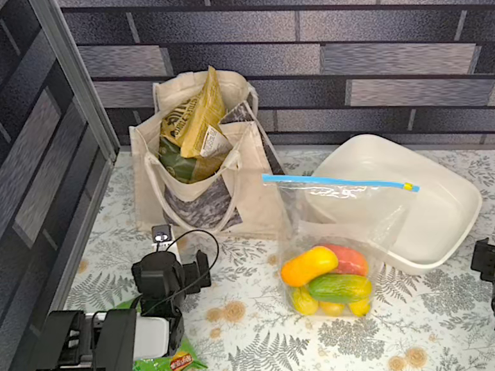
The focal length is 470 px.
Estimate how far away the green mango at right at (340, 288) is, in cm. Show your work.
Real size: about 11.9 cm
Opposite edges: (309, 288), (372, 288)
Size in pixels = 372 - 309 = 63 px
Distance from the camera = focal length * real size / size in pixels = 470 * 11.9 / 63 = 88.8 cm
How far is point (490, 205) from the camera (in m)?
1.12
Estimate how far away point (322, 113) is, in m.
1.20
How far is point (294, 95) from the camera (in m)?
1.15
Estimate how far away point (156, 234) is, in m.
0.83
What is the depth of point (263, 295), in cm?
97.1
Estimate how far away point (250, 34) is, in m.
1.02
